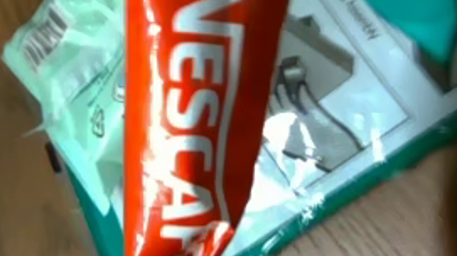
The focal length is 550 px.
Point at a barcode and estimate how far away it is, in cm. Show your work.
Location: (44, 37)
Endpoints: (27, 59), (60, 16)
Size in pixels = sqrt((60 - 27)^2 + (59 - 16)^2) = 54 px
Real size ≈ 2.1 cm
Distance = focal length * real size / size in pixels = 550 * 2.1 / 54 = 21.4 cm
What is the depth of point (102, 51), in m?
0.18
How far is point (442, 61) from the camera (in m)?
0.14
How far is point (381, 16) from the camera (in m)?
0.14
